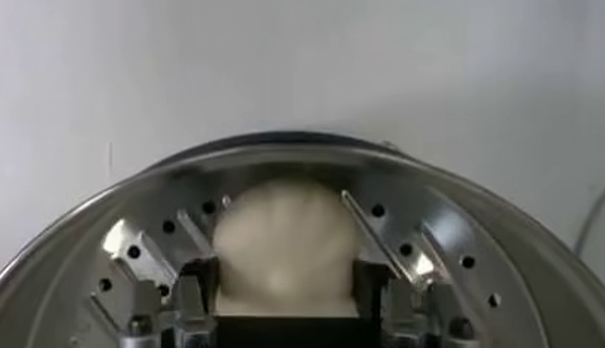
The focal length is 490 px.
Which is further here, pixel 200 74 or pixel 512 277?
pixel 200 74

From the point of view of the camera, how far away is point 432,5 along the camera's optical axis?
39.2 centimetres

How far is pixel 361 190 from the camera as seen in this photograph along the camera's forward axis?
0.268 m

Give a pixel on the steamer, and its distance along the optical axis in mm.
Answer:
(79,270), 240 mm

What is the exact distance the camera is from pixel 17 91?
0.370 m

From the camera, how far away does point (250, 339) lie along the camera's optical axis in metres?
0.157

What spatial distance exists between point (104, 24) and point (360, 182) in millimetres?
249

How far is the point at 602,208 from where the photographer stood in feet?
1.375

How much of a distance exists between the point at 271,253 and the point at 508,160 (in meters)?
0.260

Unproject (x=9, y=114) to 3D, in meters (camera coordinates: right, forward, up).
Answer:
(-0.238, 0.371, 0.048)

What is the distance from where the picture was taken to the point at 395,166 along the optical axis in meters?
0.184

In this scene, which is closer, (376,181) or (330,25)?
(376,181)

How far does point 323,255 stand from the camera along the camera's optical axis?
228mm

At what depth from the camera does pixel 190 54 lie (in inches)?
14.93

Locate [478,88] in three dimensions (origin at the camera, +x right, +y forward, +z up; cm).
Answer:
(14.1, 40.0, 6.9)

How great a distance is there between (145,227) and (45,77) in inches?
8.05
